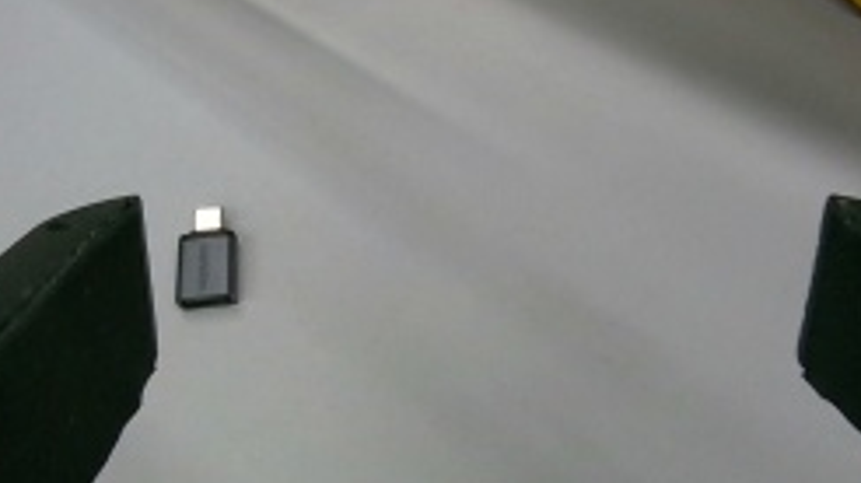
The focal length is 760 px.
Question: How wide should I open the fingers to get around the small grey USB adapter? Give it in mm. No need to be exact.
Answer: Close to 14 mm.

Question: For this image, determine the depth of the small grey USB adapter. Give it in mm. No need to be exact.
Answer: The small grey USB adapter sits about 189 mm away.

